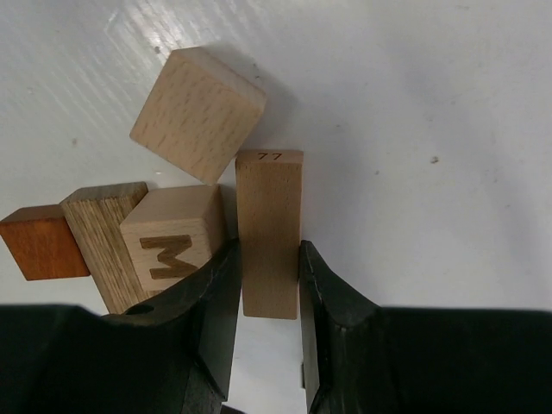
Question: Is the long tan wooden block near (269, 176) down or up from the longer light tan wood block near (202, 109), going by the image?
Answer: down

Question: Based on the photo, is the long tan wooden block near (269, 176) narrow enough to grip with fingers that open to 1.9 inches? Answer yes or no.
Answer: yes

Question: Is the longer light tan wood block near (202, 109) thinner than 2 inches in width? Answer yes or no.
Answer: yes

